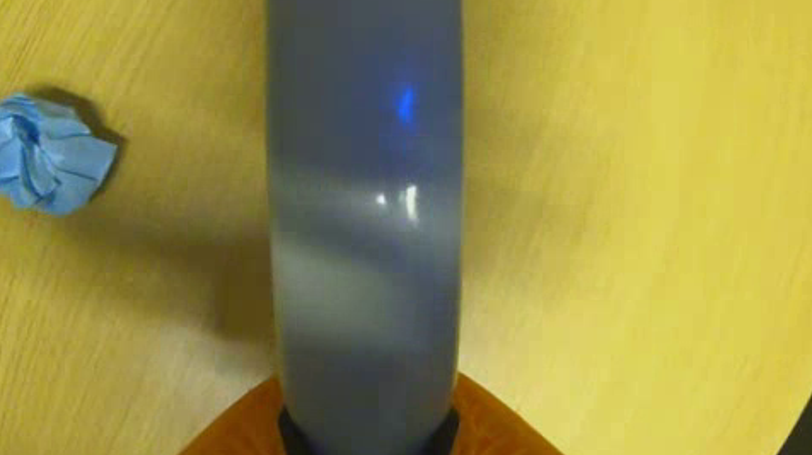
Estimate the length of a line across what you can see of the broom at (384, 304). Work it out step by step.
Actual span ≈ 3.6 cm
Edge pixels: (275, 306), (459, 304)
Span in the image = √((459 - 275)² + (306 - 304)²) = 184 px
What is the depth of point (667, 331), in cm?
19.0
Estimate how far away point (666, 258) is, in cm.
18.8
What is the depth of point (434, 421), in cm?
10.3
